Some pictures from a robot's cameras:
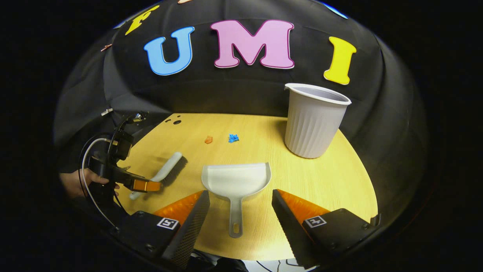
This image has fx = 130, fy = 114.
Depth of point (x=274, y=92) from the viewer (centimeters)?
The depth is 59.2 cm.
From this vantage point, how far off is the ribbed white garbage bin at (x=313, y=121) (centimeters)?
That's 32.3 cm.
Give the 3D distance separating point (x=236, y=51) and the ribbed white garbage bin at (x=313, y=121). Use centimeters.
My estimate is 47.1 cm.
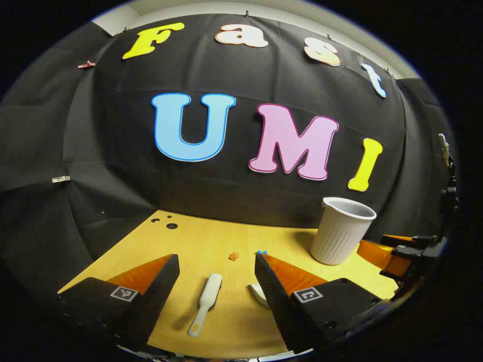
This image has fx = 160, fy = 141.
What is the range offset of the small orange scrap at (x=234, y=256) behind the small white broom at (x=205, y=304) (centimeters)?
Something like 24.9 cm.
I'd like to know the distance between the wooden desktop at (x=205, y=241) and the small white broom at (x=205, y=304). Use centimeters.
Approximately 33.0 cm.
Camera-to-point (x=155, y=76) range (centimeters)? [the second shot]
Roughly 46.4 cm.
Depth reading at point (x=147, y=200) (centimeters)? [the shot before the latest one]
Close to 27.1 cm.
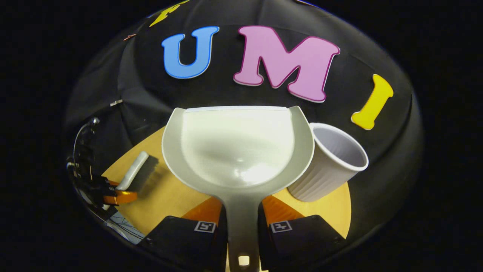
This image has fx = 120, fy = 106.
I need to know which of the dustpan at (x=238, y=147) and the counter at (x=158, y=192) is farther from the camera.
Probably the counter.
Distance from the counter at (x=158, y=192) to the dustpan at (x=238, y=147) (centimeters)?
The distance is about 34.5 cm.
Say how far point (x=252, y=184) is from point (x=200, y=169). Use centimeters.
Estimated: 6.9 cm.
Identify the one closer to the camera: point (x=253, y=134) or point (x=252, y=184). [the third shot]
Pretty sure it's point (x=252, y=184).
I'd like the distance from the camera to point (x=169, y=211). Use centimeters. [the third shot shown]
23.7 cm.
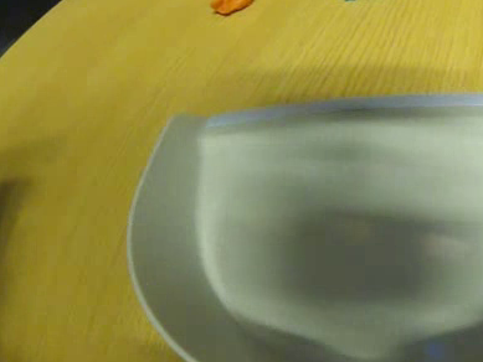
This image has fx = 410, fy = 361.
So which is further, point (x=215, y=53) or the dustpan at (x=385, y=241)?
That's point (x=215, y=53).
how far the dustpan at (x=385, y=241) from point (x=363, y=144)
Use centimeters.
Roughly 5.3 cm in a straight line.
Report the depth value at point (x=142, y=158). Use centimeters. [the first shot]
I'd say 44.0 cm.
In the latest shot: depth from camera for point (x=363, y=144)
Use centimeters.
About 17.7 cm.
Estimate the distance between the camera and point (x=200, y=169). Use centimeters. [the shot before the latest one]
Roughly 14.7 cm from the viewpoint.
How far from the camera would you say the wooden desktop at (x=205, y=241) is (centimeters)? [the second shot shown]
Looks like 57.2 cm.
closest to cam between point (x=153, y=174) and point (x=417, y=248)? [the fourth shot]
Going with point (x=417, y=248).
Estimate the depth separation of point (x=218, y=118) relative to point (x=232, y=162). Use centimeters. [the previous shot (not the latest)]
2.5 cm behind.
